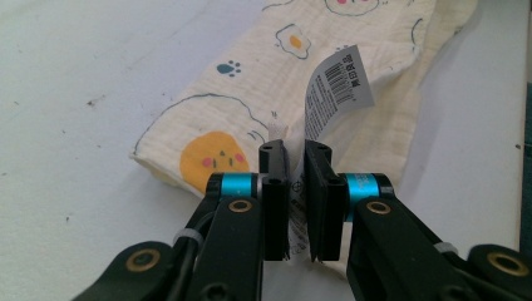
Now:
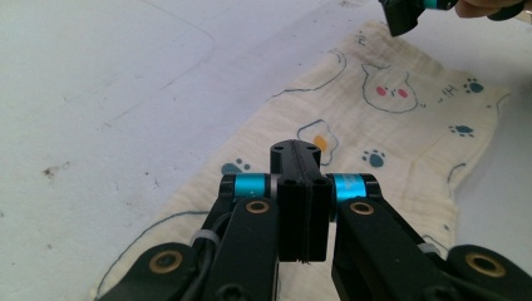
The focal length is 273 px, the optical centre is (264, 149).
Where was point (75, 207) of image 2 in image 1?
[114, 123]
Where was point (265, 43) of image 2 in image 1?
out of view
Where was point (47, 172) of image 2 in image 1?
[89, 103]
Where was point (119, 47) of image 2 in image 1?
[131, 16]
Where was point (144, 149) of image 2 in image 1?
[160, 80]
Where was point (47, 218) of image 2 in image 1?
[94, 132]
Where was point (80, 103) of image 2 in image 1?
[107, 58]
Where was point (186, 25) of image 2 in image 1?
out of view
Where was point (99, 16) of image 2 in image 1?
out of view
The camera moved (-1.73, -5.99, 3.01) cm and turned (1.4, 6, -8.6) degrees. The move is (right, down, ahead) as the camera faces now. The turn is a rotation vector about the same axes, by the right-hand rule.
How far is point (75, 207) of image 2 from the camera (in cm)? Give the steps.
In image 1: (114, 123)
Lens distortion: small
Without the rotation = (114, 123) rotated by (-1.4, -6, 8.6) degrees = (81, 102)
Shift in y = 102 - 207 = -105 px
Pixels from centre = 102 - 149 = -47 px
Depth = (focal length * move down - pixels from centre * move ahead) / shift = (273 * (-5.99) - (-47) * 3.01) / (-105) = (-1635.27 - (-141.47)) / (-105) = -1493.8 / (-105) = 14.2 cm
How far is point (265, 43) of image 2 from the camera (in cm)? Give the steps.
In image 1: out of view, so can't triangulate
Depth by eye: about 26.5 cm
